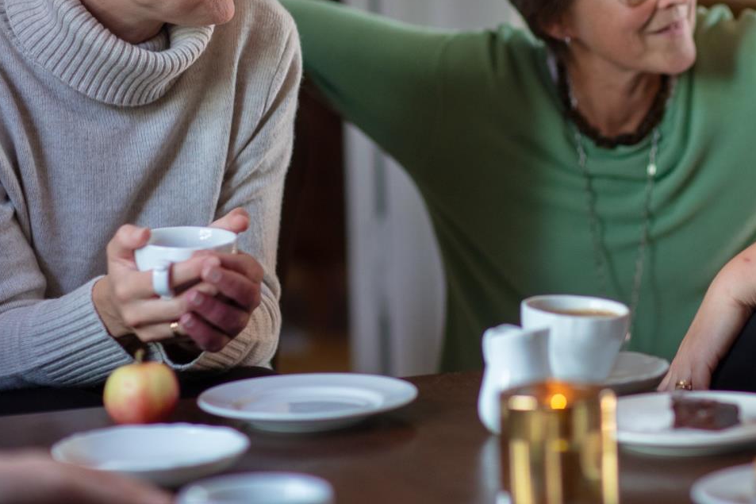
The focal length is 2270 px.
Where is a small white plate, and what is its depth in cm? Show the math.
Pixel: (305, 400)
Edges: (199, 403), (415, 395)
Span in pixels = sqrt((415 - 199)^2 + (403 - 395)^2) = 216 px
Actual span: about 18.2 cm
Distance = focal length * actual span / span in pixels = 2270 * 18.2 / 216 = 191.3 cm
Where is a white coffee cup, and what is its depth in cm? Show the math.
Pixel: (579, 332)
Edges: (523, 302), (617, 354)
Span in pixels = sqrt((617 - 523)^2 + (354 - 302)^2) = 107 px
Actual span: about 8.6 cm
Distance = focal length * actual span / span in pixels = 2270 * 8.6 / 107 = 182.4 cm
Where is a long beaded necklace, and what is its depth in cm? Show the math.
Pixel: (592, 199)
Edges: (562, 68), (627, 340)
Span in pixels = sqrt((627 - 562)^2 + (340 - 68)^2) = 280 px
Actual span: about 32.3 cm
Distance = focal length * actual span / span in pixels = 2270 * 32.3 / 280 = 261.9 cm
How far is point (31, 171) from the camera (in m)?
2.202
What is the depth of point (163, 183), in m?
2.277
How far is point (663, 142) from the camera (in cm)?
261.5
